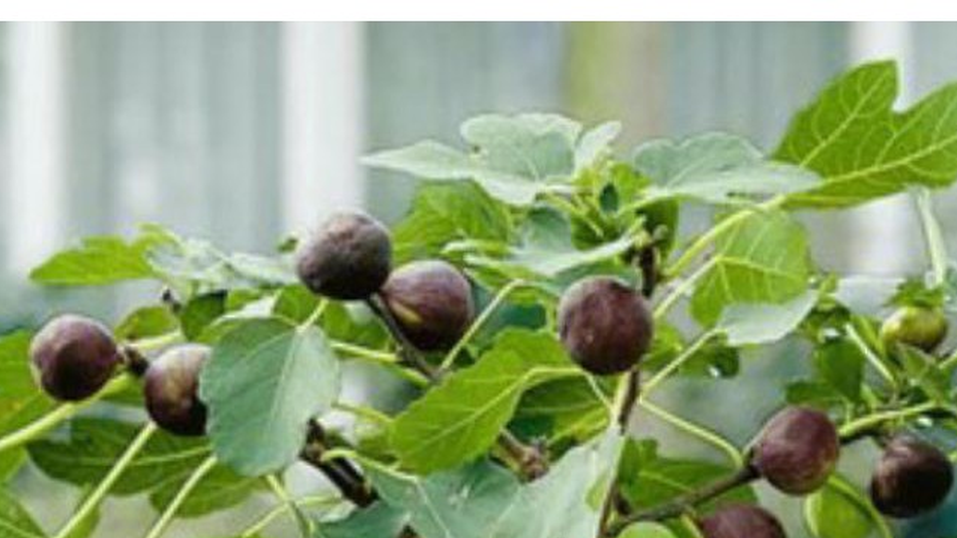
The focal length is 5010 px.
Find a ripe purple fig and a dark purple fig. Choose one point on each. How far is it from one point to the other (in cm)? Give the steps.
Ripe purple fig: at (604, 325), depth ≈ 228.5 cm
Dark purple fig: at (346, 257), depth ≈ 233.8 cm
Difference across the image ≈ 12.5 cm
Depth difference = 233.8 - 228.5 = 5.3 cm
Straight-line distance = sqrt(difference across the image^2 + depth difference^2) = sqrt(12.5^2 + 5.3^2) = 13.6 cm
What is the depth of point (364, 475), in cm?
243.9
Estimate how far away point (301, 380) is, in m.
2.335
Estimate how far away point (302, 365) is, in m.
2.344
